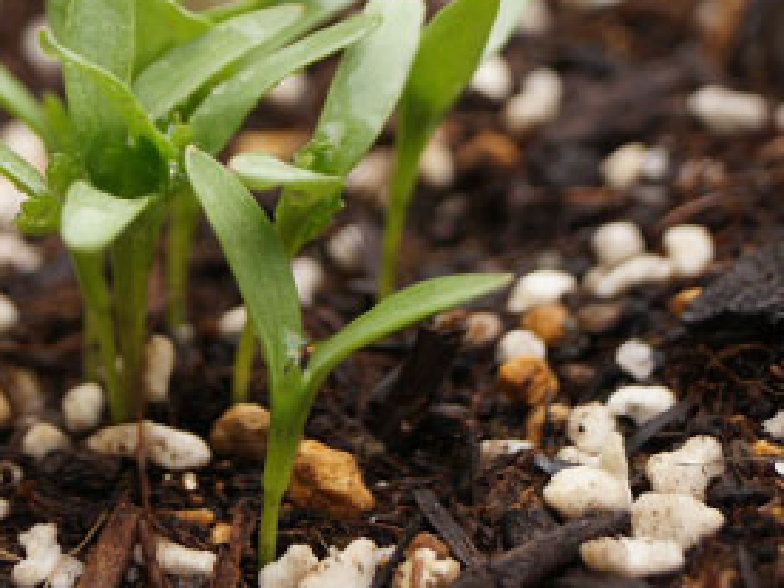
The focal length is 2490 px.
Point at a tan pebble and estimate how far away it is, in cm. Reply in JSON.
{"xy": [328, 481], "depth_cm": 15.8}
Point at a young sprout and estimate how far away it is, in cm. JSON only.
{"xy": [132, 92], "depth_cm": 15.5}
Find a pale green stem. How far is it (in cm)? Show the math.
Location: (100, 330)
Endpoints: (86, 257), (117, 421)
Size in pixels = √((117 - 86)² + (421 - 257)²) = 167 px
Actual size ≈ 1.1 cm
Depth = focal length × actual size / size in pixels = 2490 × 1.1 / 167 = 16.4 cm
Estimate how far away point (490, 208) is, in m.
0.190
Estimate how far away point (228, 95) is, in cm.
15.9
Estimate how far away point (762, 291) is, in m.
0.164
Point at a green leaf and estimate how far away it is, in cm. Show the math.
Location: (251, 262)
Endpoints: (197, 149), (296, 367)
Size in pixels = √((296 - 197)² + (367 - 149)²) = 239 px
Actual size ≈ 1.5 cm
Depth = focal length × actual size / size in pixels = 2490 × 1.5 / 239 = 15.6 cm
